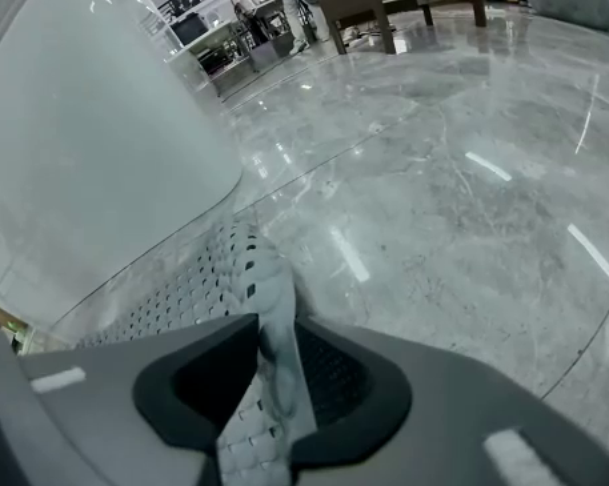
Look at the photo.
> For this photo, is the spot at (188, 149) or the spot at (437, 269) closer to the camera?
Comparing how far the spot at (188, 149) and the spot at (437, 269) are from the camera, the nearer is the spot at (437, 269).
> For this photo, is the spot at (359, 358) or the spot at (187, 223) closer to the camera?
Comparing how far the spot at (359, 358) and the spot at (187, 223) are from the camera, the nearer is the spot at (359, 358).
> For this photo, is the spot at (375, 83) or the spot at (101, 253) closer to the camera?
Comparing how far the spot at (375, 83) and the spot at (101, 253) are from the camera, the nearer is the spot at (101, 253).
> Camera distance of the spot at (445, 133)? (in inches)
Along the camera's viewing axis, the spot at (445, 133) is 10.6 inches out.
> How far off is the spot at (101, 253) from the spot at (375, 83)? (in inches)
From the spot at (375, 83) to the spot at (101, 253) it is 36.2 inches.
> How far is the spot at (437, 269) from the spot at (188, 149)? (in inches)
The vector from the spot at (437, 269) to the spot at (188, 149) has a length of 17.1 inches.
